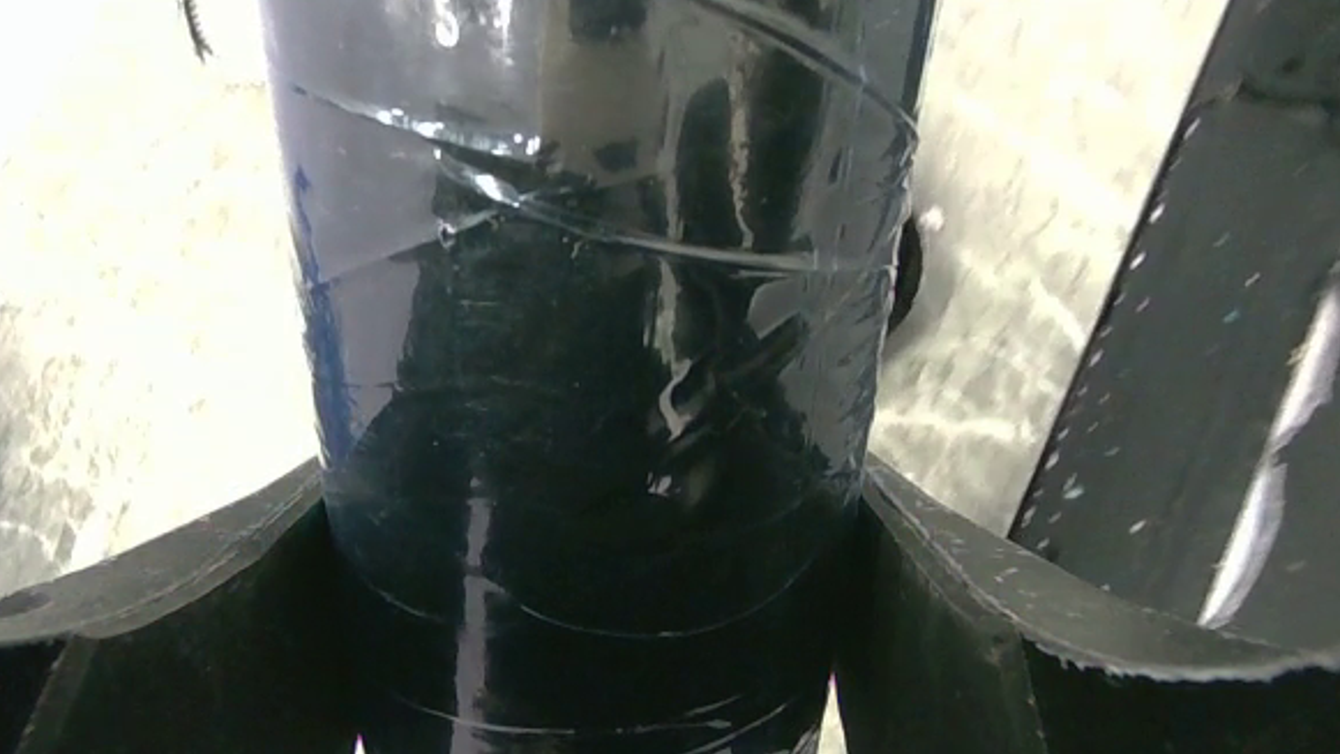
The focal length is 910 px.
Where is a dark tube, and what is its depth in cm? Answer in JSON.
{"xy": [589, 24], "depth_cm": 7.1}
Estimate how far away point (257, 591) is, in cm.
8.1
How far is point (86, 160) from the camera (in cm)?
60.9
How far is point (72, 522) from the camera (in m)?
0.498
